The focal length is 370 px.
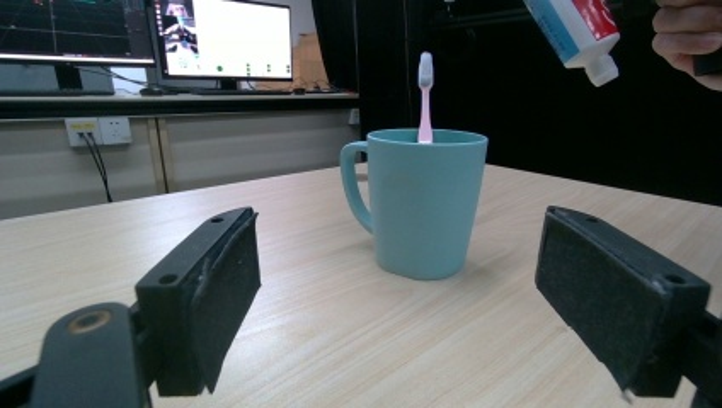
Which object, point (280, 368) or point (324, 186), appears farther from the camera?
point (324, 186)

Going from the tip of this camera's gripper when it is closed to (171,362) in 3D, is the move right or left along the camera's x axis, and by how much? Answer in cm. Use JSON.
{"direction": "left", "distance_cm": 4.4}

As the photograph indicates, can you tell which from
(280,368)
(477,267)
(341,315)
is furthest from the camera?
(477,267)

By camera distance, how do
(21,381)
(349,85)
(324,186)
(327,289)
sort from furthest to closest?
(349,85) → (324,186) → (327,289) → (21,381)

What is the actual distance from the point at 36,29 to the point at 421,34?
140.6 cm

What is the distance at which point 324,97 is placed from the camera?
131.3 cm

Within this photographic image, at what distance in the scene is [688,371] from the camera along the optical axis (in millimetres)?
63

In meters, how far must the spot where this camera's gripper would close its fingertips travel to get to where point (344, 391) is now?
0.10

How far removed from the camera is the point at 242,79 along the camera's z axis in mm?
1705

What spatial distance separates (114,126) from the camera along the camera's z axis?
119.6cm

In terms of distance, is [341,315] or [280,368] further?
[341,315]

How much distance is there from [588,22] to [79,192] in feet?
4.64

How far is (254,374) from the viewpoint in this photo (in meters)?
0.18

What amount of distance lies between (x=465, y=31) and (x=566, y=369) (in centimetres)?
152.8

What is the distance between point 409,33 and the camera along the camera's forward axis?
1.48m

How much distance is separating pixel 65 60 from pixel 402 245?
5.452ft

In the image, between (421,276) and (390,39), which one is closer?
(421,276)

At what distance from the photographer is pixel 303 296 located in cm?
24.8

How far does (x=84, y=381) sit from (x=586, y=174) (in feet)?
4.52

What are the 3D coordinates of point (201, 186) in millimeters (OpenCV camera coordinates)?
(-623, -72, 1441)

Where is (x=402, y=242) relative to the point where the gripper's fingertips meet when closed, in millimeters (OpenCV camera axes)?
(20, 20, 151)

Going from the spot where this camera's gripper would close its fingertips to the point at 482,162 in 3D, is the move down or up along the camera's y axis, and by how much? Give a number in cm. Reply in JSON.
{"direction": "up", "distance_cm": 3.6}

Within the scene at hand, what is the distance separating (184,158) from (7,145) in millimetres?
480

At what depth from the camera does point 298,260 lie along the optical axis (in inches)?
11.77

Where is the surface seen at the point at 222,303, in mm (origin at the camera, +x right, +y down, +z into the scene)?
(-29, 21, 77)

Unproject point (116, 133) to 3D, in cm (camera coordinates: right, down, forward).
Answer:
(-80.1, -23.3, 120.2)

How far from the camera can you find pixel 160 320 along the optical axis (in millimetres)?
64
